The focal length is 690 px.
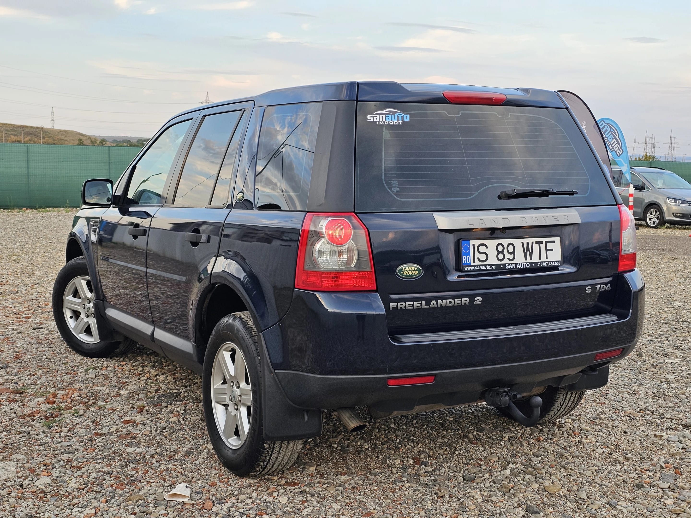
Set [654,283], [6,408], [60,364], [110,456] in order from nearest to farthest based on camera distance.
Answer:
[110,456], [6,408], [60,364], [654,283]

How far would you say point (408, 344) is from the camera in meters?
2.75

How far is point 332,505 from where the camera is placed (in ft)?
10.1

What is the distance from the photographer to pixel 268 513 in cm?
300

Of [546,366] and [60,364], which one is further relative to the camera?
[60,364]

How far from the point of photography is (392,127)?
294cm

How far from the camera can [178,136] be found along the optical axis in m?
4.33

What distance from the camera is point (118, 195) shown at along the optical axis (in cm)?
482

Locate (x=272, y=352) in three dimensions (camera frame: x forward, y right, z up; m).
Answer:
(2.90, -0.31, -0.39)

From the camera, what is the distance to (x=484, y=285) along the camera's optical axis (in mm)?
2898

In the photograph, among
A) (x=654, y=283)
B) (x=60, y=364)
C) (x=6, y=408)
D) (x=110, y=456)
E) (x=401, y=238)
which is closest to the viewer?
(x=401, y=238)

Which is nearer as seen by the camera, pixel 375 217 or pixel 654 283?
pixel 375 217

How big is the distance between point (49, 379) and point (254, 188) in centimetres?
254

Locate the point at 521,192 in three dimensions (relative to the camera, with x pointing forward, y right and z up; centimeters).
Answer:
(308, 79, 30)

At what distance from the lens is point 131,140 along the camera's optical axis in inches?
3044

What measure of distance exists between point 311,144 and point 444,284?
83 centimetres

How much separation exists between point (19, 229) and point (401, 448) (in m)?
15.1

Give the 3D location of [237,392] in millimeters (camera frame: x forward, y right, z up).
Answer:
(3289, -518, -639)

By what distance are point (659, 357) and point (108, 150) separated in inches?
915

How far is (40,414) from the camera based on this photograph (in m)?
4.15

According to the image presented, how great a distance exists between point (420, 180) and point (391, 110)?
332 mm

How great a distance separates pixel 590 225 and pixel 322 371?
56.4 inches

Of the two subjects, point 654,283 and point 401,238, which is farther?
point 654,283
